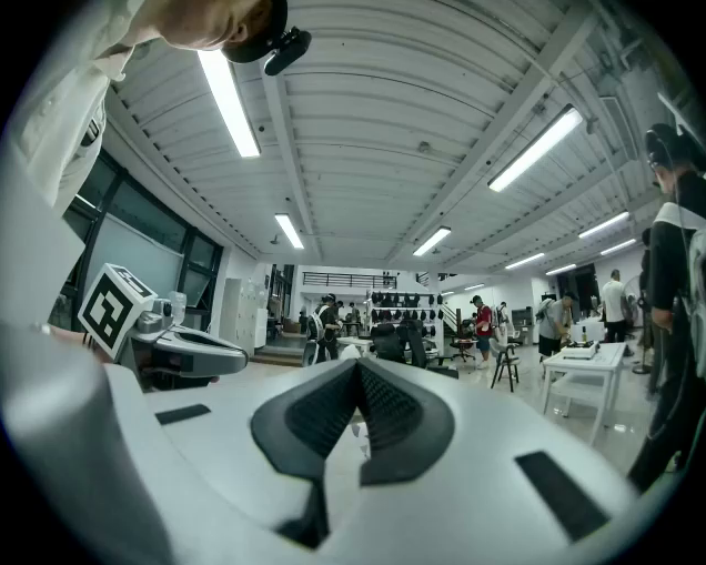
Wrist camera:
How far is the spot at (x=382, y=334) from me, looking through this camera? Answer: Somewhere near 292.3 centimeters.
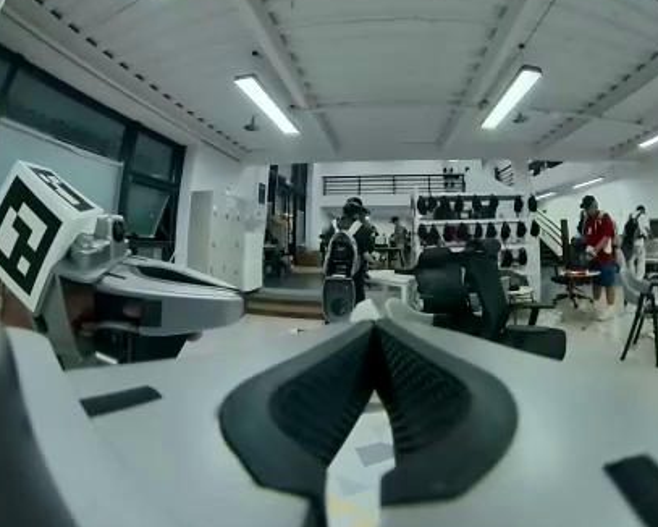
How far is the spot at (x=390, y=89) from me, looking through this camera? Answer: Somewhere near 220.6 centimeters.
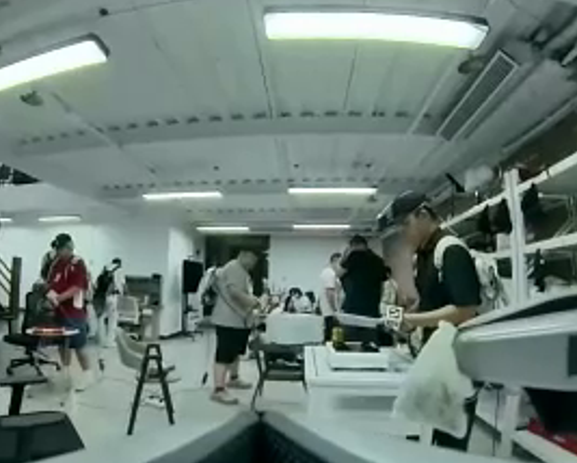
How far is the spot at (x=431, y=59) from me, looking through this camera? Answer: Somewhere near 232.1 centimeters.
